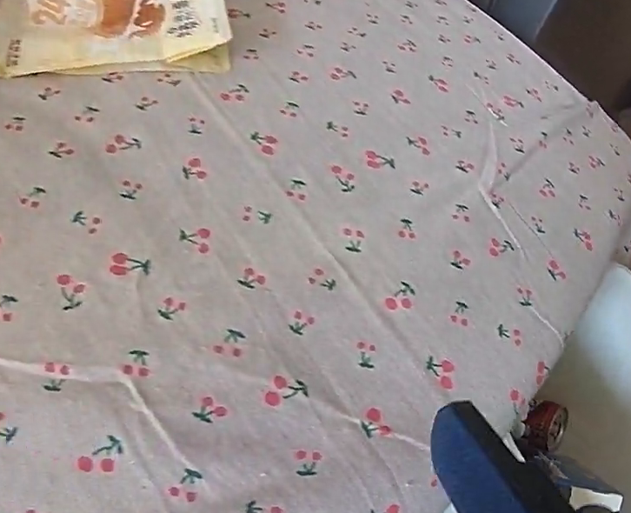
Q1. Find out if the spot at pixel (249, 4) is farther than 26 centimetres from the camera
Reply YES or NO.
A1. YES.

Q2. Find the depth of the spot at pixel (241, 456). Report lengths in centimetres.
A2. Roughly 19.2 centimetres.

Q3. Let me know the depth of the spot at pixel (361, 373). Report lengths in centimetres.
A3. Roughly 22.9 centimetres.

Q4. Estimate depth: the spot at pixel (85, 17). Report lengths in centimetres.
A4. Roughly 29.0 centimetres.

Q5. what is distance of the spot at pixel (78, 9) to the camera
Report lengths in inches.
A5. Roughly 11.3 inches.

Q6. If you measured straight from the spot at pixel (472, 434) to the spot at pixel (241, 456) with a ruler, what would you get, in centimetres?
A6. Roughly 12.0 centimetres.

